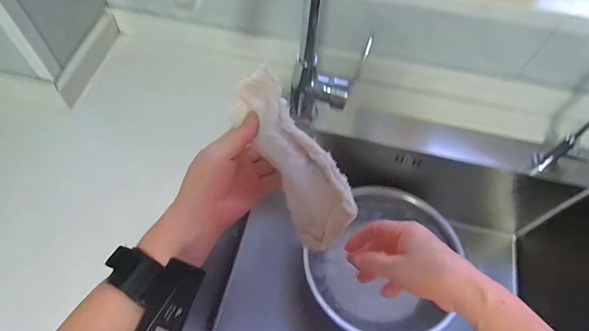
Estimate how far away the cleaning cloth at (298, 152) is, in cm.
35.0
